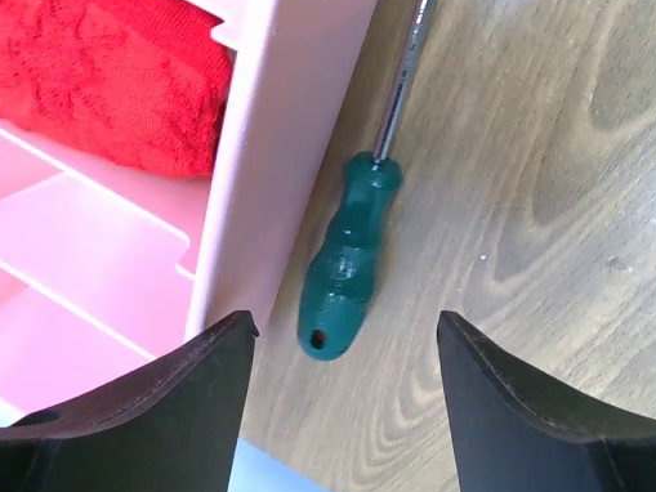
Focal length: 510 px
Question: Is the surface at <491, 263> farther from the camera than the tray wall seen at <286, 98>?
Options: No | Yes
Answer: Yes

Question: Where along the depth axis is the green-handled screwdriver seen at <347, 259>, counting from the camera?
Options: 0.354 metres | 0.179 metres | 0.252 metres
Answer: 0.179 metres

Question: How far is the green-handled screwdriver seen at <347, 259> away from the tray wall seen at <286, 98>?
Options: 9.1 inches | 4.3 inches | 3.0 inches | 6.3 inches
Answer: 3.0 inches

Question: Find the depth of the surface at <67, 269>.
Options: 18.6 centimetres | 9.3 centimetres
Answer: 18.6 centimetres

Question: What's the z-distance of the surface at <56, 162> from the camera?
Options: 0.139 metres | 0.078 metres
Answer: 0.139 metres

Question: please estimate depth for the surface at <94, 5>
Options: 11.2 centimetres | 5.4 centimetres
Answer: 11.2 centimetres

